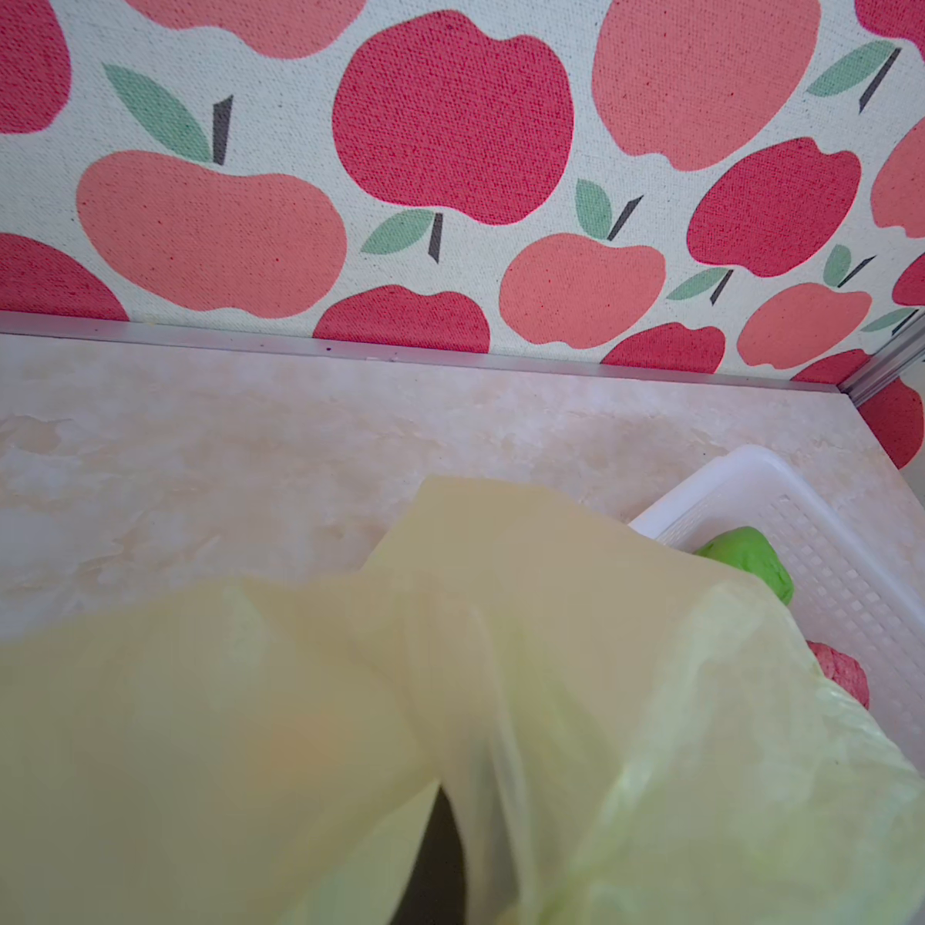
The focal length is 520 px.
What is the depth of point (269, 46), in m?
0.324
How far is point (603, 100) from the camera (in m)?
0.399
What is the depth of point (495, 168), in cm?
41.8
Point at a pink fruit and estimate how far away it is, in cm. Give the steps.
Location: (213, 239)
Opposite edges: (196, 310), (219, 174)
Size in the image = √((219 − 196)² + (310 − 174)²) = 138 px
Actual size ≈ 11.6 cm
Depth = focal length × actual size ÷ size in the image = 520 × 11.6 ÷ 138 = 43.7 cm
